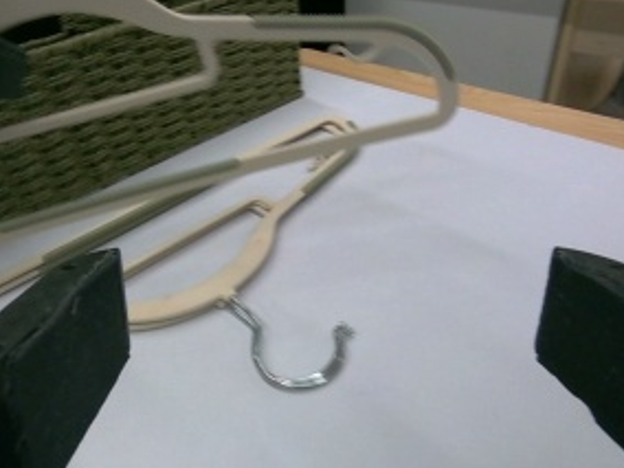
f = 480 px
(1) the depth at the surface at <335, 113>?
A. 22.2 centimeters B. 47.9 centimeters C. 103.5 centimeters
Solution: B
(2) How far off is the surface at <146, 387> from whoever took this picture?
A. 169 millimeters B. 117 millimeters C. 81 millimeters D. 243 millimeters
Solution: D
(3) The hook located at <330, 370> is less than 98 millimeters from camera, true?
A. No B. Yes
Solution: A
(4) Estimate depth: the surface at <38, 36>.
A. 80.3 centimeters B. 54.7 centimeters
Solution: B
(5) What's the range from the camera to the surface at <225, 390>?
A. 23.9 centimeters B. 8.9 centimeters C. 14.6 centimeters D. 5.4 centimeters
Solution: A
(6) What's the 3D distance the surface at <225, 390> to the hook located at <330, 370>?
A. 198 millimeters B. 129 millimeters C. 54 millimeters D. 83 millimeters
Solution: C
